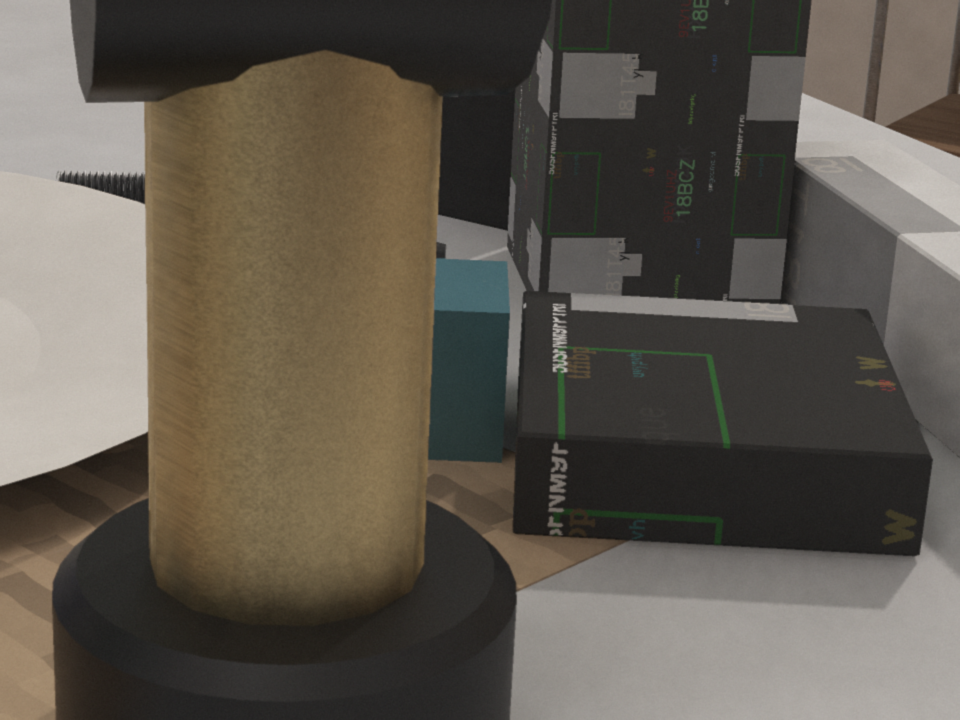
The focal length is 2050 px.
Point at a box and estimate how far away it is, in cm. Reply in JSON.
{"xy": [714, 426], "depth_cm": 43.5}
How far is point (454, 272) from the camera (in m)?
0.482
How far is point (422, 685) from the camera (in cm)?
31.7
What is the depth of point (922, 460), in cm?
42.6
